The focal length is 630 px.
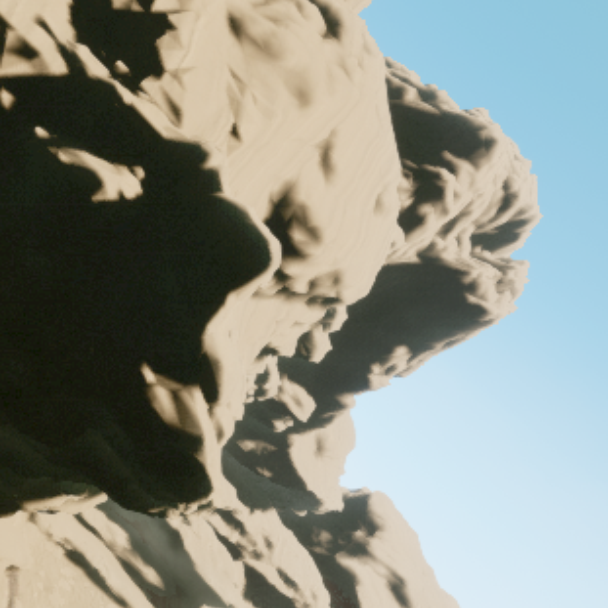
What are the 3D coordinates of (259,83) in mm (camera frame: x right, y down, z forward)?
(-1601, -7509, 21020)

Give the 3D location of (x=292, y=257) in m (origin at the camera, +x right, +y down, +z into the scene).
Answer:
(-0.58, -1.92, 25.19)

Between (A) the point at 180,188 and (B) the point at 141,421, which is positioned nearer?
(B) the point at 141,421

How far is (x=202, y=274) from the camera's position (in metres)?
13.5

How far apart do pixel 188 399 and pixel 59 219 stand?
4.65 m

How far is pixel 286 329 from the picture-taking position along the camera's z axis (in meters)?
27.9

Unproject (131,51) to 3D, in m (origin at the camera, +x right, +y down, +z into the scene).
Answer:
(-5.04, -7.35, 17.56)

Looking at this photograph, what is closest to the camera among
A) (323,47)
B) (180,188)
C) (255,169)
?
(180,188)

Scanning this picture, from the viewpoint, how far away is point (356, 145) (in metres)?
26.6

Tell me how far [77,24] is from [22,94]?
15.2 ft

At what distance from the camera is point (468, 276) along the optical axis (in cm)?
5455

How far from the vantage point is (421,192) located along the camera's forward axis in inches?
1833

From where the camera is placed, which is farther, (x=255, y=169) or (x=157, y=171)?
(x=255, y=169)

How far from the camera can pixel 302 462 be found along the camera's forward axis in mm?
64388

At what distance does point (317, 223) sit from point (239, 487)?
142 ft

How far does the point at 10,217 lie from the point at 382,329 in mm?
47505

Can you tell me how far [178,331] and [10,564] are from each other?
29.1 metres

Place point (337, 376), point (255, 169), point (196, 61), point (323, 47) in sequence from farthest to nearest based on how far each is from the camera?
point (337, 376)
point (323, 47)
point (255, 169)
point (196, 61)

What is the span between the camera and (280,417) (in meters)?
61.4

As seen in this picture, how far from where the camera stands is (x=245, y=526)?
60.4 metres

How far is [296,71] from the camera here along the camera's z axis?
23.1m

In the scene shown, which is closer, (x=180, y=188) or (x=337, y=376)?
(x=180, y=188)

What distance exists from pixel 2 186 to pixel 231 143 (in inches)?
293
